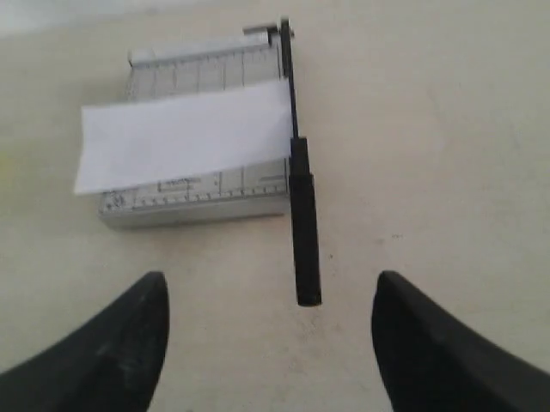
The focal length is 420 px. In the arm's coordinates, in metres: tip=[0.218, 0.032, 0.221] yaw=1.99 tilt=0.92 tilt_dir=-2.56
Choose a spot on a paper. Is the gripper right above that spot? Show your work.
Paper: pixel (174, 137)
Where the gripper would land: (329, 392)
Offset right in the picture ≈ -0.137 m
Offset up in the picture ≈ 0.225 m
Picture right, in the arm's axes = (cos(yaw), sin(yaw)) = (cos(1.99), sin(1.99)) = (-0.407, 0.913)
Picture up, in the arm's axes = (-sin(yaw), cos(yaw)) = (-0.913, -0.407)
Move = offset right × picture right + offset up × picture up = -0.137 × (-0.407, 0.913) + 0.225 × (-0.913, -0.407) = (-0.150, -0.217) m
Goal = tip + move = (0.218, 0.032) + (-0.150, -0.217) = (0.068, -0.185) m
Distance to move = √((-0.150)² + (-0.217)²) = 0.264 m
Lined up (within 0.02 m)? 0.264 ≥ 0.02, so no
